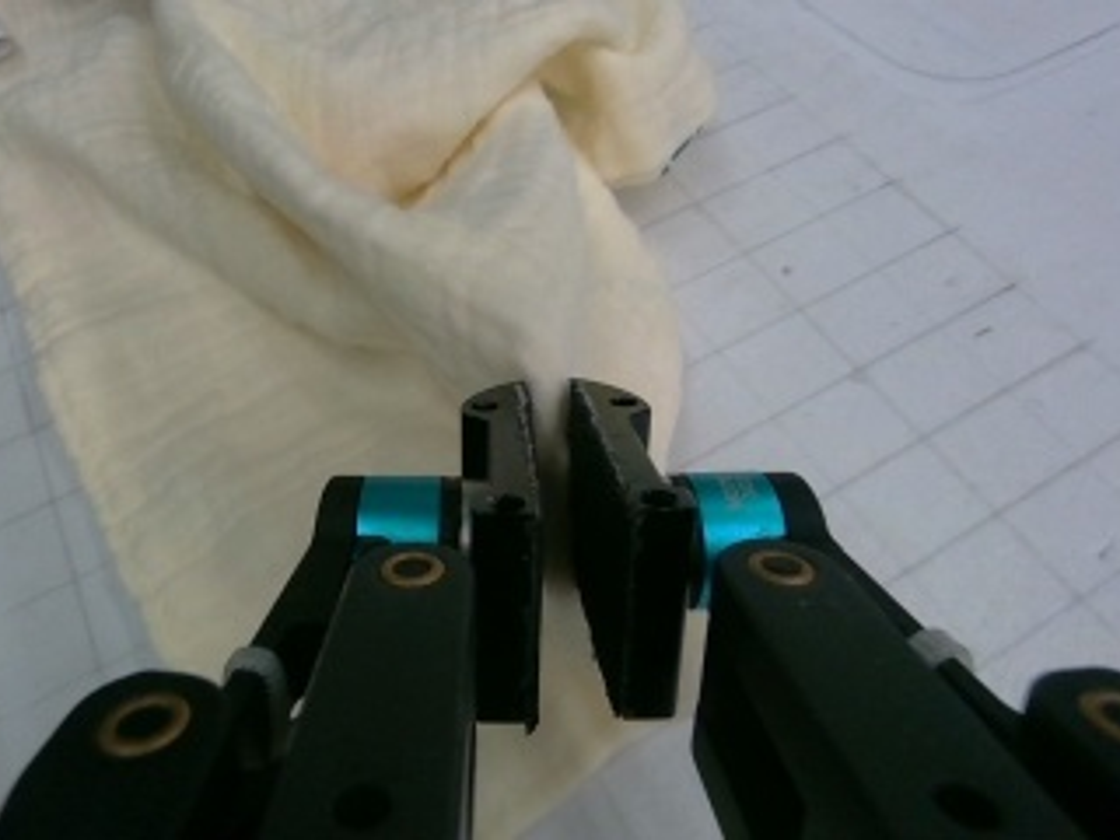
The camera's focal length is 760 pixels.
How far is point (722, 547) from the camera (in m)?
0.08
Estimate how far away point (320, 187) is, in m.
0.17
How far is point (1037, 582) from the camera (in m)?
0.14
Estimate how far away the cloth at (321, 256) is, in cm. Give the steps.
True size ≈ 17.7 cm
Endpoints: (40, 361), (710, 112)
Size in the image = √((710 − 40)² + (361 − 112)²) = 715 px
Distance from the camera = focal length × true size ÷ size in the image = 760 × 17.7 ÷ 715 = 18.8 cm
